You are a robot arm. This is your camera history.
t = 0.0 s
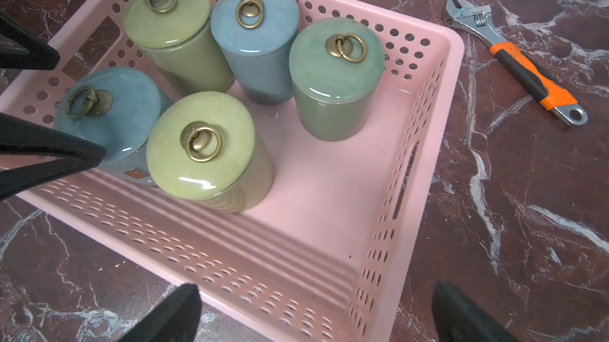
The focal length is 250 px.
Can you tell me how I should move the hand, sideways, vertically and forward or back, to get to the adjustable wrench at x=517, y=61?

right: 234mm, up: 51mm and forward: 242mm

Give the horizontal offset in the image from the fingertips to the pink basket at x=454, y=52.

right: 116mm

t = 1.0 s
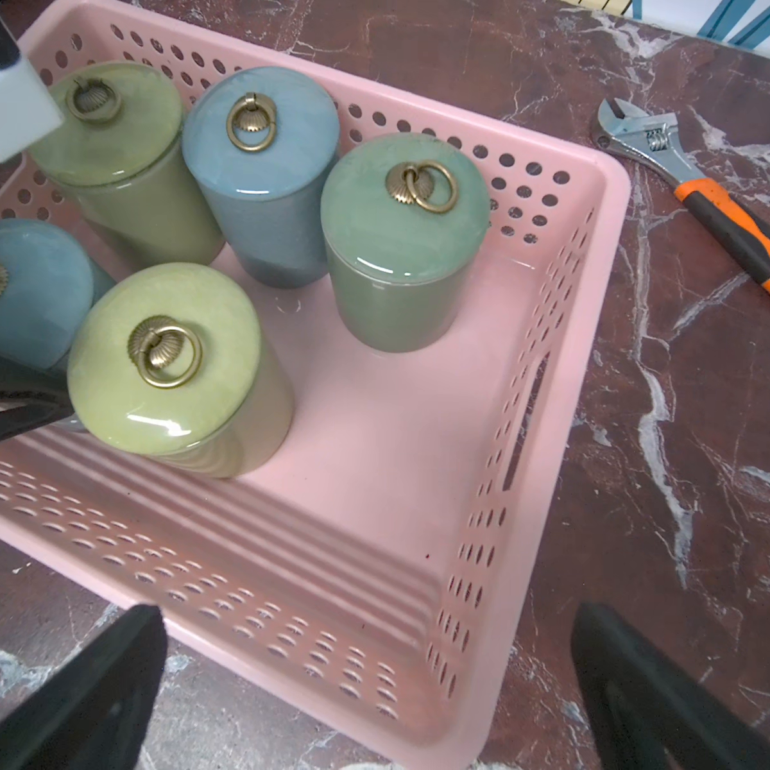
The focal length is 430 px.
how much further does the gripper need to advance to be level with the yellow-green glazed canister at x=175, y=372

about 86mm

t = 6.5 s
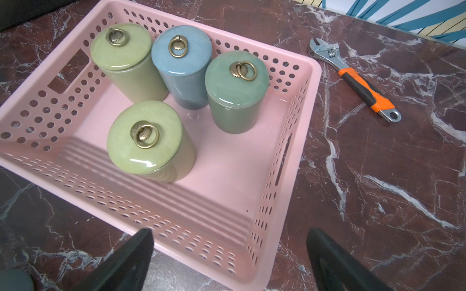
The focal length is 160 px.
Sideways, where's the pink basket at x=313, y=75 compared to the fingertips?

right: 105mm

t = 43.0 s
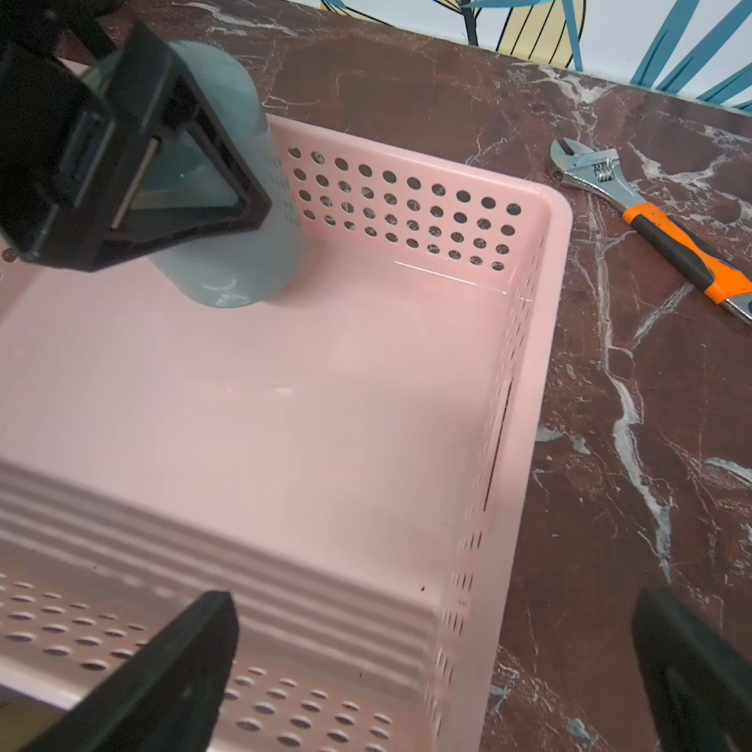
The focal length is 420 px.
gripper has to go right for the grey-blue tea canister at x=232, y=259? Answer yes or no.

no

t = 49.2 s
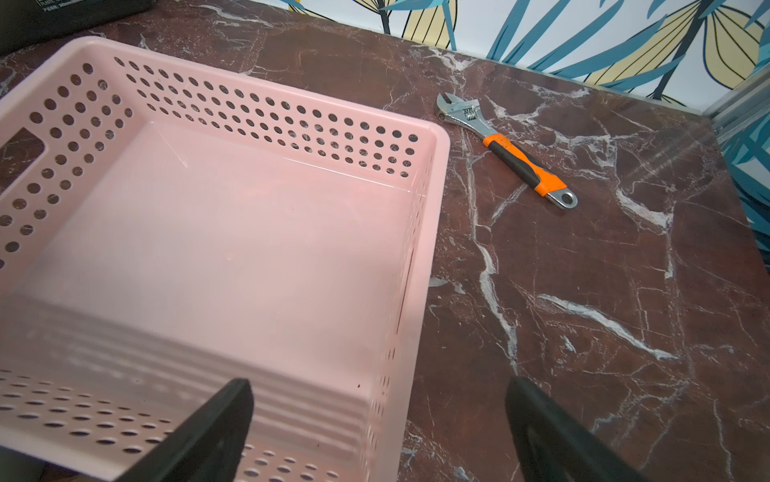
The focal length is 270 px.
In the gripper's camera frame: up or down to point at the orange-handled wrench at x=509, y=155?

up

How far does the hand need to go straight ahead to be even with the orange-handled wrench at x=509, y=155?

about 263mm

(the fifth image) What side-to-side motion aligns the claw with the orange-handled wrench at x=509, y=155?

right: 150mm

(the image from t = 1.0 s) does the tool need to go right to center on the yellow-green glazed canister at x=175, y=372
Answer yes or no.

no

